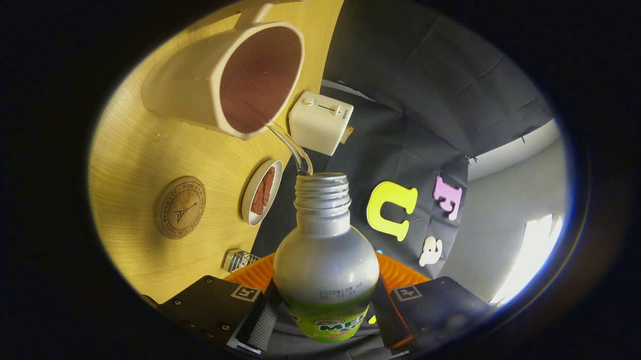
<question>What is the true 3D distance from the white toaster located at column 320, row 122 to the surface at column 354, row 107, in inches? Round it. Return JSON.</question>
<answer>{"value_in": 22}</answer>
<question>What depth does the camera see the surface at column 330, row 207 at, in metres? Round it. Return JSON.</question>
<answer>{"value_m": 0.08}</answer>
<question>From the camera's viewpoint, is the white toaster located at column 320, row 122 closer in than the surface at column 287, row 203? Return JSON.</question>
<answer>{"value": true}</answer>
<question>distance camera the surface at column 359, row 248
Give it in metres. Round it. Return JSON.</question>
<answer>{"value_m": 0.09}</answer>
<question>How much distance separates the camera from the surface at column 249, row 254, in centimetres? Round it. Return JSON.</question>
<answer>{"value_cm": 37}</answer>
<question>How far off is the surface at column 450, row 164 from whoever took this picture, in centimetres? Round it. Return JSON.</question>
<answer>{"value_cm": 97}</answer>
